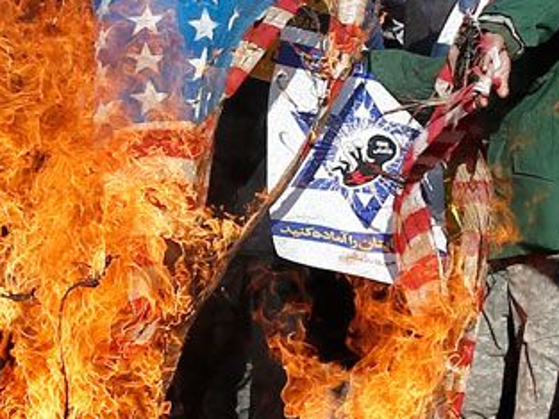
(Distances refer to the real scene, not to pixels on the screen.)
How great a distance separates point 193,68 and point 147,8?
0.79ft

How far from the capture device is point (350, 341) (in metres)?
4.71

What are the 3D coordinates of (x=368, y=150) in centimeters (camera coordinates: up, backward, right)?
(20, -419, 30)

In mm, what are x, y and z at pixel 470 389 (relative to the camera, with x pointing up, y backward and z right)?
(-611, -4279, 645)

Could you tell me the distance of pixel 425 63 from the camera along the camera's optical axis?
165 inches

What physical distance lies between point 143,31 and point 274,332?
1338 millimetres

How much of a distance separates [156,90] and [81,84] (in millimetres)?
235

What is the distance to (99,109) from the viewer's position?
12.4 ft

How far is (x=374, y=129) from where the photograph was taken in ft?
13.7

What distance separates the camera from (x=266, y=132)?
444 centimetres

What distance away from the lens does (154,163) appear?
3.79 metres

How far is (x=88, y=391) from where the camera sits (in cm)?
347

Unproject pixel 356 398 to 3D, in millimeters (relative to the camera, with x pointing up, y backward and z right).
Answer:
(-624, -4136, 250)

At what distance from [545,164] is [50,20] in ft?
5.45

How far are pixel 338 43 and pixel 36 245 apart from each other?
1.28 metres

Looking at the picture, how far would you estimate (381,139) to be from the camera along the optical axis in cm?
417

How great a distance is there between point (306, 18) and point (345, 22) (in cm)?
14

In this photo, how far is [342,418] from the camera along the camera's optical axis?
13.9 feet
